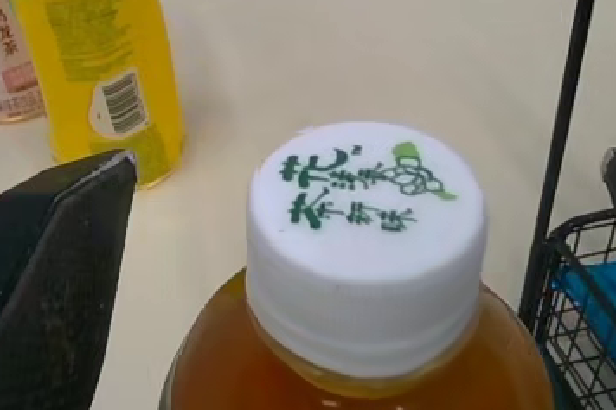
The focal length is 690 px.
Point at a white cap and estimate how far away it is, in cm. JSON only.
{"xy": [365, 210], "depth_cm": 7.4}
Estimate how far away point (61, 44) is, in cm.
25.4
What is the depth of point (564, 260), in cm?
19.8
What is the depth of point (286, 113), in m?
0.35
